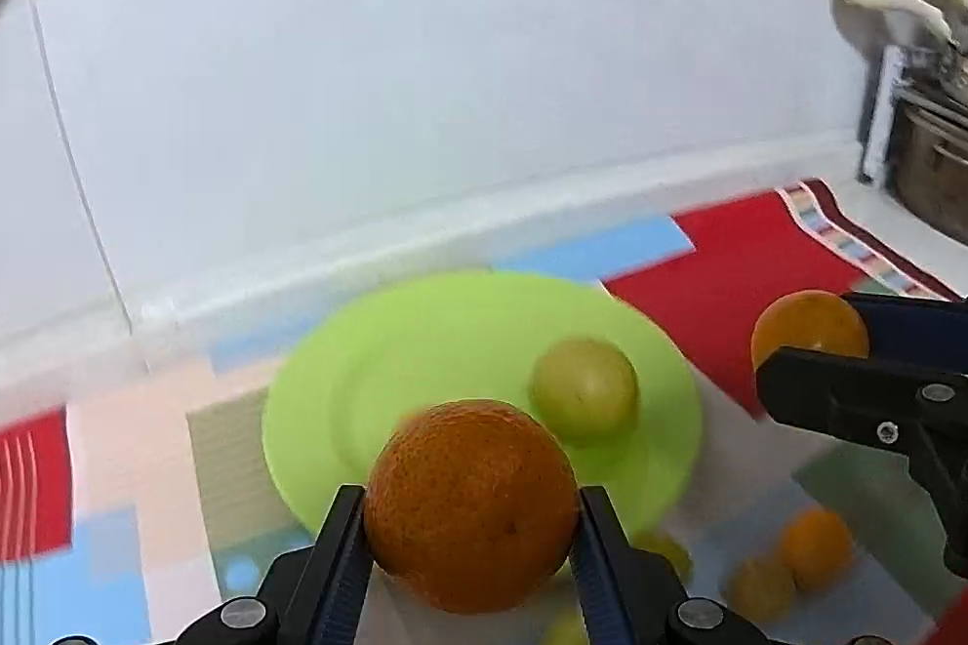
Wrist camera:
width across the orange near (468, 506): 3.8 cm.
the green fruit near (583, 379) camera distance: 26.4 cm.
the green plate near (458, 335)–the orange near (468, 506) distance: 25.7 cm.
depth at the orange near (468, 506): 9.6 cm.
